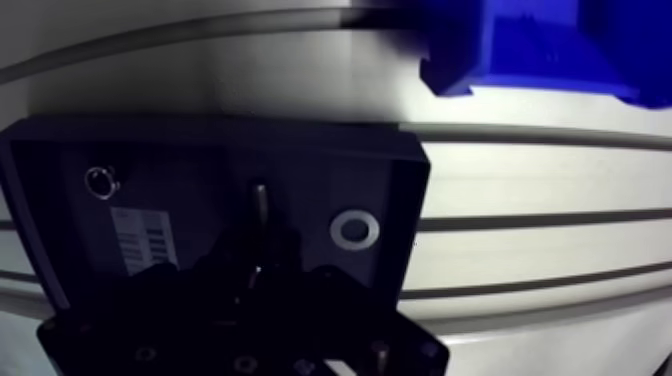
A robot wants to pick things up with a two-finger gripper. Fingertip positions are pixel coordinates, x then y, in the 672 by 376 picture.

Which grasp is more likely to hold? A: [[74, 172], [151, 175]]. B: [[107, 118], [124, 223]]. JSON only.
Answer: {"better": "A", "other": "blocked"}

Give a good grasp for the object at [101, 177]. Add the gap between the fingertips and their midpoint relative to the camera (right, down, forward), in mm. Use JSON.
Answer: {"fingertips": [[84, 152], [136, 195]], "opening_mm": 36, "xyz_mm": [-110, -12, 167]}

